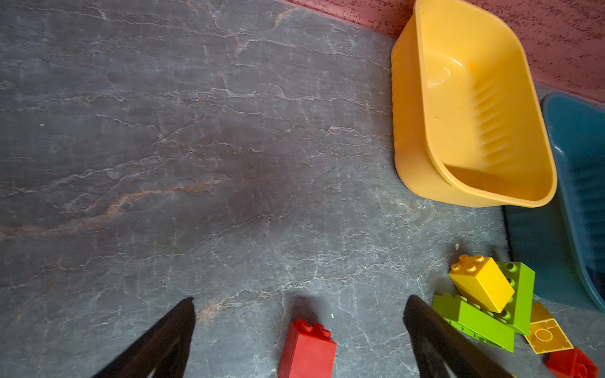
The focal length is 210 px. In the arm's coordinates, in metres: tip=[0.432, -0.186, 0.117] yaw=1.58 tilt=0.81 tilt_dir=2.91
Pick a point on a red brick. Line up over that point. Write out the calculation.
Red brick: at (308, 351)
Where the gripper would land: (269, 286)
Error right in the image ≈ 0.026 m
Error up in the image ≈ -0.039 m
Image right, in the arm's axes = (cos(yaw), sin(yaw)) = (cos(1.58), sin(1.58)) = (-0.009, 1.000)
Image up, in the arm's axes = (-sin(yaw), cos(yaw)) = (-1.000, -0.009)
Move = error right × image right + error up × image up = 0.026 × (-0.009, 1.000) + (-0.039) × (-1.000, -0.009) = (0.039, 0.026) m
Goal = tip + move = (0.432, -0.186) + (0.039, 0.026) = (0.471, -0.160) m
Length of the move = √(0.039² + 0.026²) = 0.047 m
Lined up before the move (within 0.02 m)? 0.047 ≥ 0.02, so no
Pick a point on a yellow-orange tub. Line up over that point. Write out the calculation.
Yellow-orange tub: at (458, 114)
Where the gripper would land: (269, 286)
Error right in the image ≈ 0.263 m
Error up in the image ≈ 0.206 m
Image right, in the arm's axes = (cos(yaw), sin(yaw)) = (cos(1.58), sin(1.58)) = (-0.009, 1.000)
Image up, in the arm's axes = (-sin(yaw), cos(yaw)) = (-1.000, -0.009)
Move = error right × image right + error up × image up = 0.263 × (-0.009, 1.000) + 0.206 × (-1.000, -0.009) = (-0.208, 0.261) m
Goal = tip + move = (0.432, -0.186) + (-0.208, 0.261) = (0.224, 0.075) m
Length of the move = √((-0.208)² + 0.261²) = 0.334 m
Lined up before the move (within 0.02 m)? 0.334 ≥ 0.02, so no
